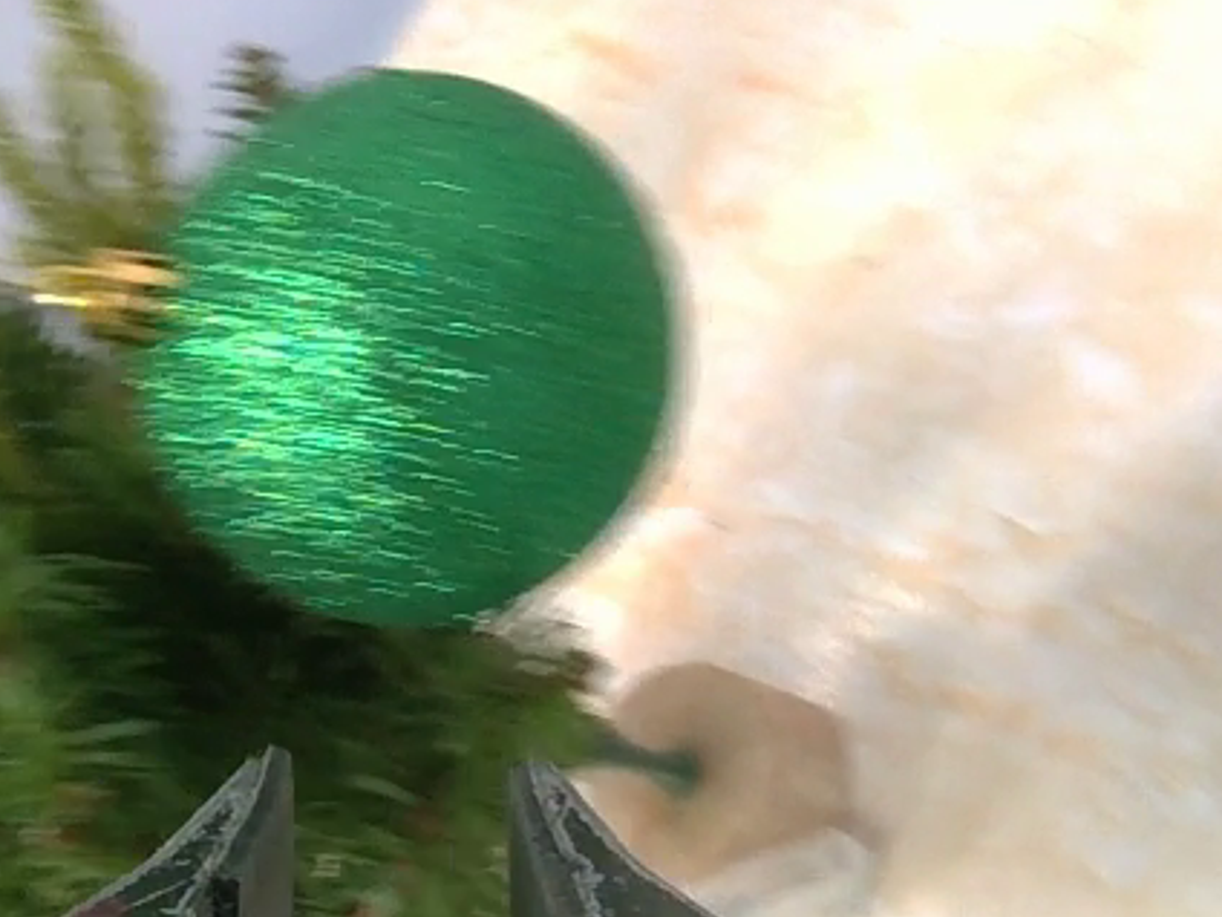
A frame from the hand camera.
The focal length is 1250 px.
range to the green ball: 0.15 m
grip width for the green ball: 0.06 m
